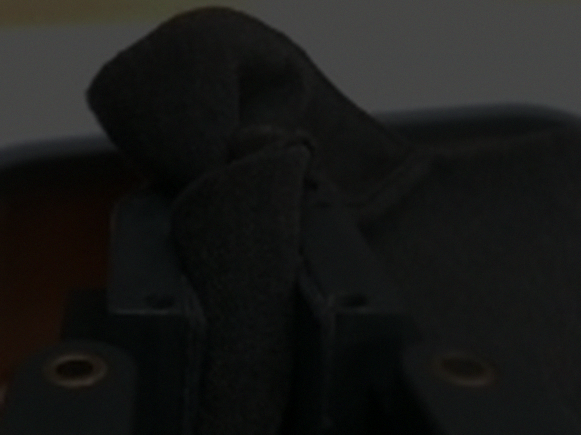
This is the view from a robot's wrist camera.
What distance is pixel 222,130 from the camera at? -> about 11.1 cm
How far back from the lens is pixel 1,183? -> about 15.8 cm
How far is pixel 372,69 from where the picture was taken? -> about 35.5 cm
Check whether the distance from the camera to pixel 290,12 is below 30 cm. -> nope
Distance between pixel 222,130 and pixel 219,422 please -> about 4.3 cm
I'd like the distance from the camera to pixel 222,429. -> about 8.5 cm
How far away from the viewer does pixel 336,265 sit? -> about 9.1 cm
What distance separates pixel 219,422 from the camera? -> about 8.5 cm
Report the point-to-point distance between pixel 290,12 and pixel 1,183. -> about 26.2 cm
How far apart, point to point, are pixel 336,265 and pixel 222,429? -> about 2.2 cm
